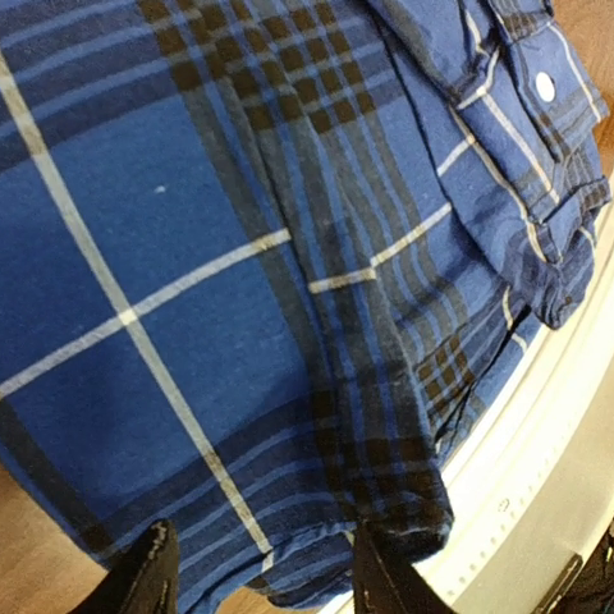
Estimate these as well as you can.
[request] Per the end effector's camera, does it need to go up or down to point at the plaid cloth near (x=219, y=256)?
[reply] up
